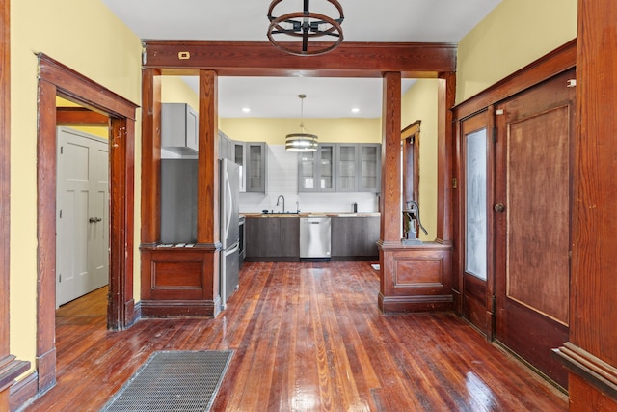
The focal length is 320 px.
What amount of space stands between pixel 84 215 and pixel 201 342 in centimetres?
249

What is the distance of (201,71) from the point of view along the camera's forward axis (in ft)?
11.2

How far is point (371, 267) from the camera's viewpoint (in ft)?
18.5

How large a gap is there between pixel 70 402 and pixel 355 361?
6.11 ft

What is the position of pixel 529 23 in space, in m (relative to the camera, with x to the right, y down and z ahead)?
(1.64, -1.35, 2.40)

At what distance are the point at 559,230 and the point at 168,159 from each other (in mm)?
3524

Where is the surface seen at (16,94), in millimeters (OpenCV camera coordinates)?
(-1728, -662, 1921)

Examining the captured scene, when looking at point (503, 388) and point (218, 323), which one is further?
point (218, 323)

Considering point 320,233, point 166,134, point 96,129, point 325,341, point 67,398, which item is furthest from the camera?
point 320,233

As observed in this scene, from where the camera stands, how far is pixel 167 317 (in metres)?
3.36

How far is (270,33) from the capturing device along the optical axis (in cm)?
213

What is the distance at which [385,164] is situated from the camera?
11.6ft

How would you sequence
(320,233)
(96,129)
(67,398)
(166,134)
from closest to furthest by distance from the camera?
(67,398)
(166,134)
(96,129)
(320,233)

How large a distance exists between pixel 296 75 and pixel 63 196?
2991 millimetres

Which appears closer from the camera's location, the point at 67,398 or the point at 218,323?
the point at 67,398

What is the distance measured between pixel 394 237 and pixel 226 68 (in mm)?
2535

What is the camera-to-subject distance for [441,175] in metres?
3.56

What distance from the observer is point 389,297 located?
11.4 feet

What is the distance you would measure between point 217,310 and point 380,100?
4.19 m

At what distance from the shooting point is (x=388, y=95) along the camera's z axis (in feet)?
11.5

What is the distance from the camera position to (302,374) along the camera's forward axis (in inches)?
89.2

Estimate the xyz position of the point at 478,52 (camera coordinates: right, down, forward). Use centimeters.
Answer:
(161, -145, 307)

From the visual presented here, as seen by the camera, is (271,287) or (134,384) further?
(271,287)
